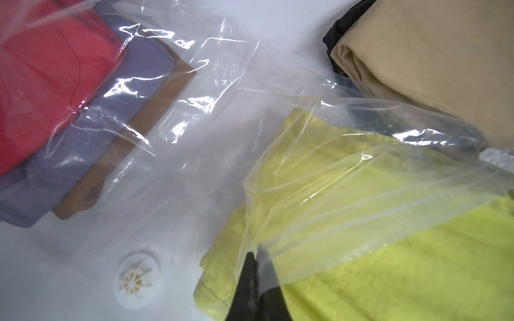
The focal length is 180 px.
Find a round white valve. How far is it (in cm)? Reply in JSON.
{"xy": [138, 277], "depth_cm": 21.7}
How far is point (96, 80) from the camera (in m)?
0.186
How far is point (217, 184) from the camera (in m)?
0.241
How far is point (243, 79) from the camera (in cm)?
27.7
